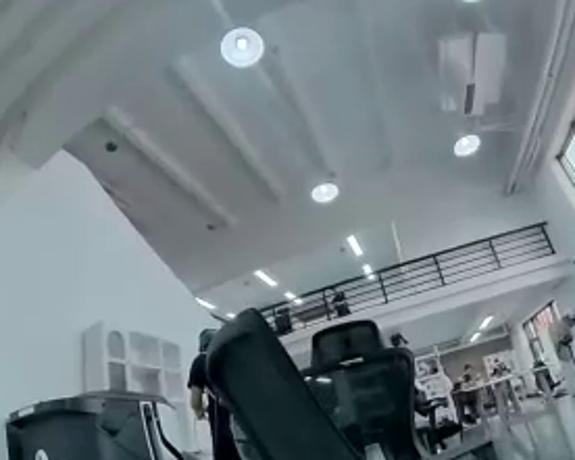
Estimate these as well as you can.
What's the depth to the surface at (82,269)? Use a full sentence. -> The distance from the camera to the surface at (82,269) is 274.1 cm.
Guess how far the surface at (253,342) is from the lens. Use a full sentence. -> The z-distance from the camera to the surface at (253,342) is 49.5 cm.
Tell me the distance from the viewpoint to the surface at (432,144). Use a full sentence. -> The camera is separated from the surface at (432,144) by 606.1 cm.
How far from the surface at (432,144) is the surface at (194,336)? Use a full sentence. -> From the surface at (194,336) to the surface at (432,144) it is 550.0 cm.
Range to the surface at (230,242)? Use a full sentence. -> The estimated depth of the surface at (230,242) from the camera is 767.3 cm.
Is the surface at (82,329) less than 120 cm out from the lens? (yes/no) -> No.
